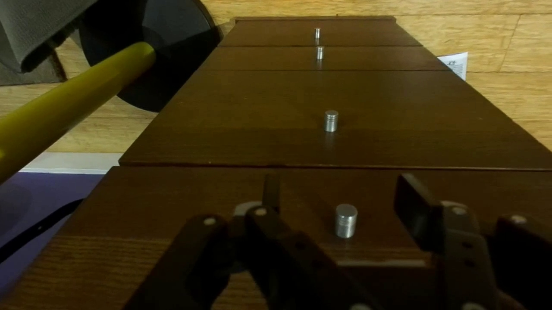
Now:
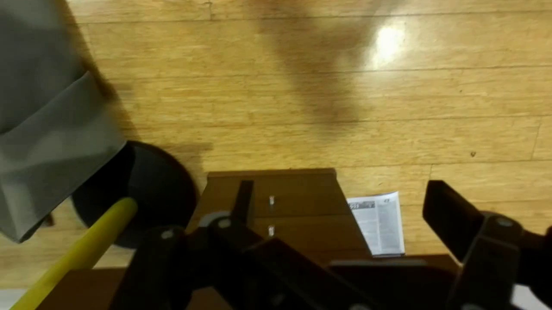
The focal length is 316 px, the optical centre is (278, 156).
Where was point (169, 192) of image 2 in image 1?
[190, 39]
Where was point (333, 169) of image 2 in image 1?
[391, 17]
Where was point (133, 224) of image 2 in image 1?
[151, 79]
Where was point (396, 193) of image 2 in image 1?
[465, 55]
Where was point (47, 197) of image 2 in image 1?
[46, 18]
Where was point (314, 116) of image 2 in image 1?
out of view
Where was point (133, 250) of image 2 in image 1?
[154, 115]
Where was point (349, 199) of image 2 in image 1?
hidden
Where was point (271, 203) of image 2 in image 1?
[317, 37]
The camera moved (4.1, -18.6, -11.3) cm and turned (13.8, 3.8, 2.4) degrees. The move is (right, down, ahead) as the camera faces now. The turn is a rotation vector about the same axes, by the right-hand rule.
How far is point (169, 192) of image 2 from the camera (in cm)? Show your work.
In image 1: (190, 39)
Lens distortion: small
With the camera's turn undone = (190, 39) rotated by (-13.8, -3.8, -2.4) degrees = (169, 122)
Disparity in y = 122 − 192 = -70 px
Pixels from centre = 122 − 156 = -34 px
Depth = (focal length × move down − pixels from centre × move ahead) / disparity = (316 × (-18.6) − (-34) × (-11.3)) / (-70) = (-5877.6 − 384.2) / (-70) = -6261.8 / (-70) = 89.5 cm
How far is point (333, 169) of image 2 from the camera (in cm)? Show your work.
In image 1: (391, 17)
Lens distortion: small
With the camera's turn undone = (391, 17) rotated by (-13.8, -3.8, -2.4) degrees = (357, 99)
Disparity in y = 99 − 169 = -70 px
Pixels from centre = 99 − 156 = -57 px
Depth = (focal length × move down − pixels from centre × move ahead) / disparity = (316 × (-18.6) − (-57) × (-11.3)) / (-70) = (-5877.6 − 644.1) / (-70) = -6521.7 / (-70) = 93.2 cm
